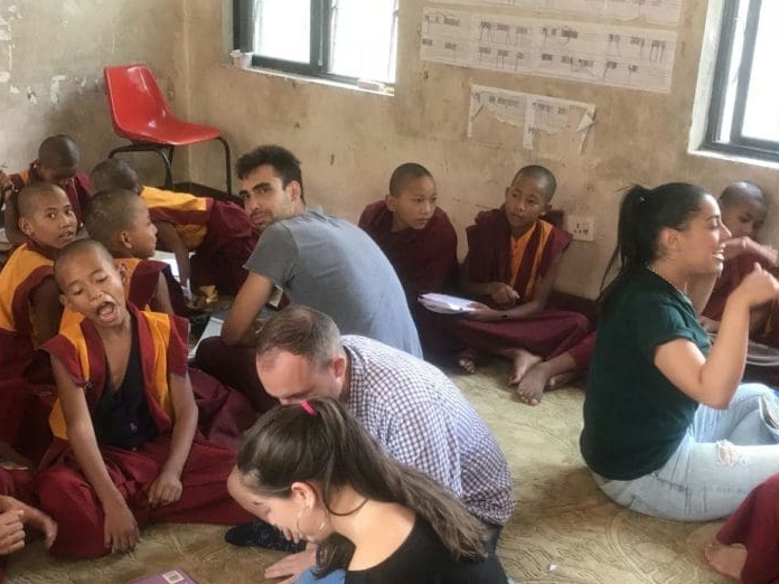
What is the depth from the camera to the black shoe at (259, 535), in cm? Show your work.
Opposite edges: (224, 538), (302, 548)
Actual size parallel to the image plane ≈ 22.5 cm
Size in pixels = √((302 - 224)² + (548 - 538)²) = 79 px
Focal length ≈ 1040 px
Depth = focal length · actual size / size in pixels = 1040 · 22.5 / 79 = 296.2 cm
